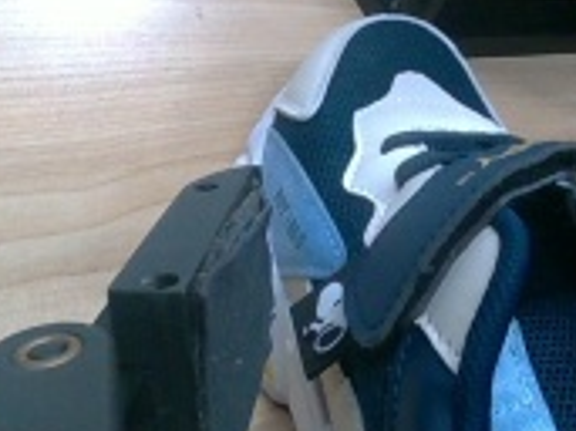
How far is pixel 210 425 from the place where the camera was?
0.273 feet

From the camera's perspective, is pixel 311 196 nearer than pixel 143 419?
No

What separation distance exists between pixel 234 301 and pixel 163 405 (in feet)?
0.050

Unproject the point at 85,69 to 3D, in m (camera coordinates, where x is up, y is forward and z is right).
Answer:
(0.047, 0.247, -0.063)

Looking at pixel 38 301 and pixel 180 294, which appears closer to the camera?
pixel 180 294

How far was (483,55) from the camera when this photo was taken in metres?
0.314

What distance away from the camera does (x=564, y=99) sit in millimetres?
317

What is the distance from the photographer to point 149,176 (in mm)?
229

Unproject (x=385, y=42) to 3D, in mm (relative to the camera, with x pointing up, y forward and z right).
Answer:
(53, 222, 30)

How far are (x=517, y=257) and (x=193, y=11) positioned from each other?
0.195 metres

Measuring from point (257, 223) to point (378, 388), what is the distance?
49mm

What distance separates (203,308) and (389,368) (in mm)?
61

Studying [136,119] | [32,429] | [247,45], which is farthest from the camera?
[247,45]

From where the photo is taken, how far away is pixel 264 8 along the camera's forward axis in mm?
291

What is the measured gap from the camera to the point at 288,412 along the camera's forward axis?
7.69 inches

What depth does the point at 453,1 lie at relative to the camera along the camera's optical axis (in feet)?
1.020

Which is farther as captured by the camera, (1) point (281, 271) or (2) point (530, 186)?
(1) point (281, 271)

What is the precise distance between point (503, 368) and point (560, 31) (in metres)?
0.231

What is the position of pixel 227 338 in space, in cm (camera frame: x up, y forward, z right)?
(-1.5, 8.8, -0.7)

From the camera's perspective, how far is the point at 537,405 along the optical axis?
0.464 ft

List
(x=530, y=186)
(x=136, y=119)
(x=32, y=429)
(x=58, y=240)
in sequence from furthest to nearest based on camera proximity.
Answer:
(x=136, y=119)
(x=58, y=240)
(x=530, y=186)
(x=32, y=429)

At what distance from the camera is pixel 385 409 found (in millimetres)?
129

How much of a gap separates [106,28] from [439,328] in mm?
185
